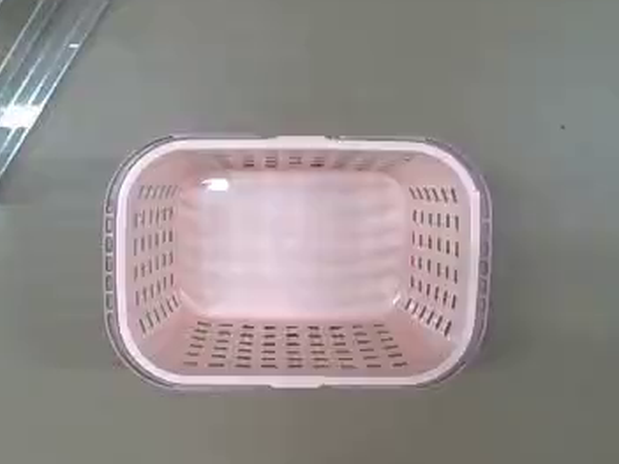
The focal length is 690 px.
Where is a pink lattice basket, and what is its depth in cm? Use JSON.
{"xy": [298, 355], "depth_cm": 60.9}
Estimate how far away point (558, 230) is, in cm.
71.0
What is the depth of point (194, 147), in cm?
52.3
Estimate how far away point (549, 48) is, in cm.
68.9
